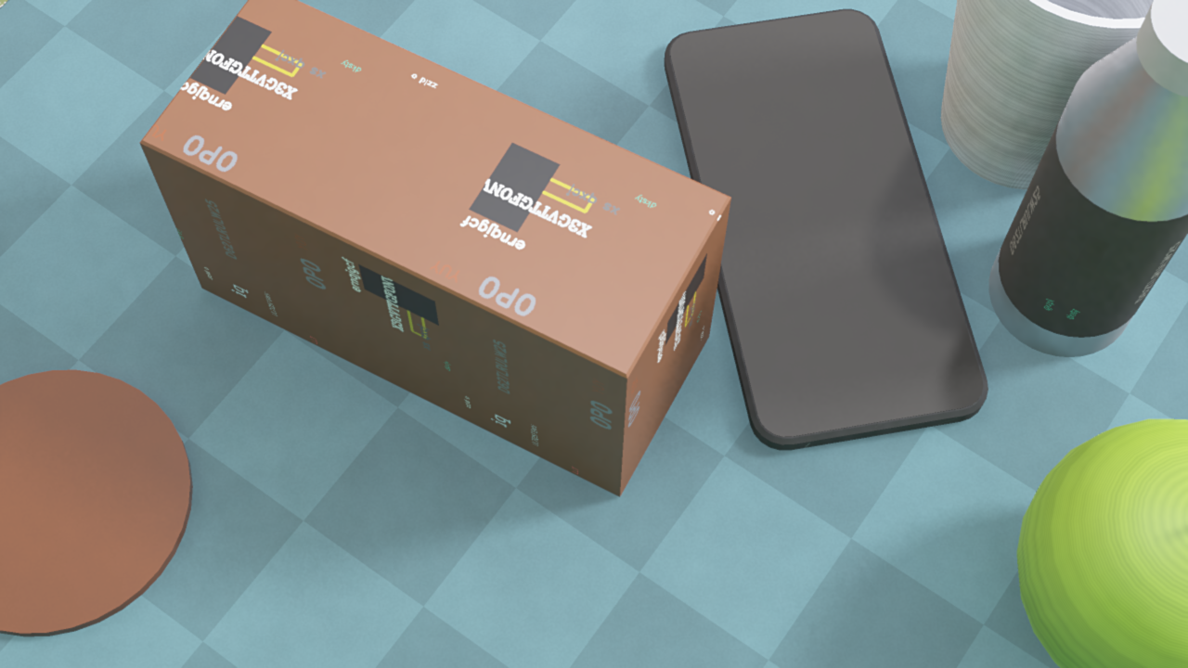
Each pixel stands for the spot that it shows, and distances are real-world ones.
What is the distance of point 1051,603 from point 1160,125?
133 mm

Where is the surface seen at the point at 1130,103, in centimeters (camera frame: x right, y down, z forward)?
(14.2, -6.1, 45.5)

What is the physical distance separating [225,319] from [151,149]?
3.57 inches

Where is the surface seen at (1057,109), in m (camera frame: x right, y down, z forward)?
(0.144, -0.070, 0.533)

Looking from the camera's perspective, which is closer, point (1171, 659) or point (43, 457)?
point (1171, 659)

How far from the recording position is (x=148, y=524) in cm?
52.9

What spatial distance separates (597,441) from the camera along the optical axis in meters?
0.506

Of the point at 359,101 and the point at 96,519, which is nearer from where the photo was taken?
the point at 359,101

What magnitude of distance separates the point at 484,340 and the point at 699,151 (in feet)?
0.448

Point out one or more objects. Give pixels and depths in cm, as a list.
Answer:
- phone (823, 232): 57.1 cm

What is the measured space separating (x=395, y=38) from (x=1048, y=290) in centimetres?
24.5

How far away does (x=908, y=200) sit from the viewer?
1.891ft

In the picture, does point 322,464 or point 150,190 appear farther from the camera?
point 150,190

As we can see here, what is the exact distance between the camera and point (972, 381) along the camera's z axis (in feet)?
1.796

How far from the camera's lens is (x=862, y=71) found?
1.965 feet

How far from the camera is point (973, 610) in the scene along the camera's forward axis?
0.523m

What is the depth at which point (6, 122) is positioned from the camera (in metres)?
0.597

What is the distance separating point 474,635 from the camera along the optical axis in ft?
1.701
